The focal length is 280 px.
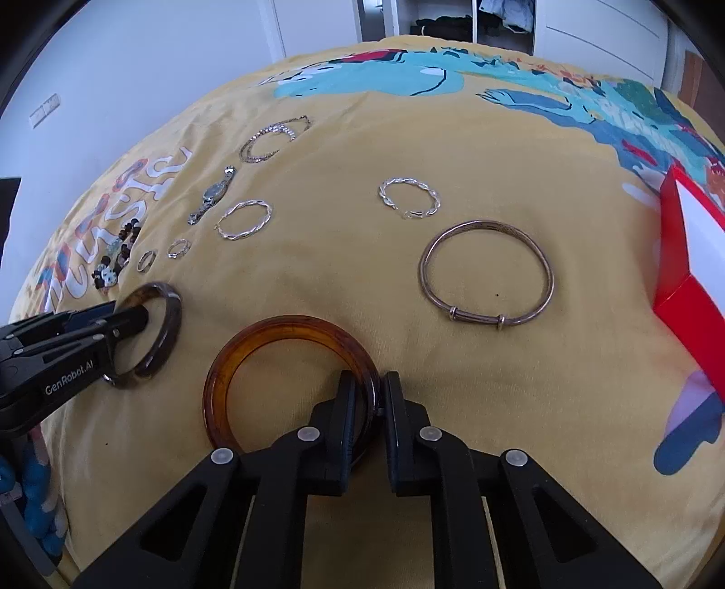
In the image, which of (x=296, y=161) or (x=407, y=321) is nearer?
(x=407, y=321)

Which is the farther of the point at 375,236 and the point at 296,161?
the point at 296,161

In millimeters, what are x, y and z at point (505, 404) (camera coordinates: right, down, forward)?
(51, 36, 92)

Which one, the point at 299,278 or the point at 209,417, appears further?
the point at 299,278

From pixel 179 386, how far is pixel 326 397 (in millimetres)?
75

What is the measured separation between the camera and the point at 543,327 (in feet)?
0.347

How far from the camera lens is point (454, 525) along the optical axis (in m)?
0.044

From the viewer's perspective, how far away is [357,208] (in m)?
0.158

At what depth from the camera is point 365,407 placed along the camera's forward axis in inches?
3.91

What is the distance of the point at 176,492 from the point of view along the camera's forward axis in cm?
4.7

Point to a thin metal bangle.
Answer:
(487,277)

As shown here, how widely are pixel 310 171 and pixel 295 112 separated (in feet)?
0.506

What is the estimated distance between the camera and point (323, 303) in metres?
0.125

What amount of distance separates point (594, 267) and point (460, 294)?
8.5 cm

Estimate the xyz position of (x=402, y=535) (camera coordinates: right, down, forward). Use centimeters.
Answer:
(1.2, 8.0, 7.4)

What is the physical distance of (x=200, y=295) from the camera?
0.137 m

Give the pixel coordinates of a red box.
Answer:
(680, 313)

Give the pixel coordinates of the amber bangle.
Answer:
(254, 345)

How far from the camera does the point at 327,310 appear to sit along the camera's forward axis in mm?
123

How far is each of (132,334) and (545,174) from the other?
298 mm
